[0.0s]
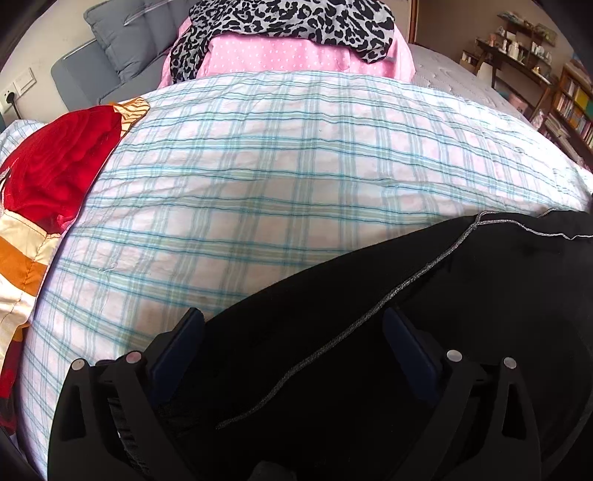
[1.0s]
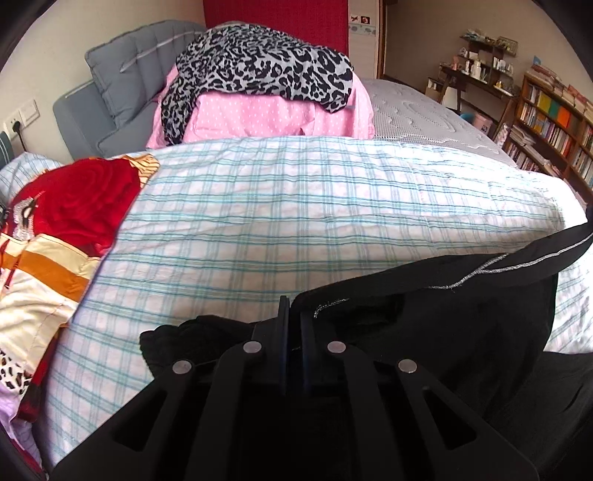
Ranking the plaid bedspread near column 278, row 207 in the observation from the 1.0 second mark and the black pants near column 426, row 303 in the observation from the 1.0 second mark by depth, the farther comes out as the plaid bedspread.
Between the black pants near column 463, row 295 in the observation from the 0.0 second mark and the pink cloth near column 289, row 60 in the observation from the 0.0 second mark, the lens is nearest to the black pants.
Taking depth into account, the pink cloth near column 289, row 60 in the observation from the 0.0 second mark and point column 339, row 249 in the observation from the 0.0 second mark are 55.9 cm apart.
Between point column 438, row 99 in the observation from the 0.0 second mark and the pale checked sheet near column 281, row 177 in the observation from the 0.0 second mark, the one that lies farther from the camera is point column 438, row 99 in the observation from the 0.0 second mark.
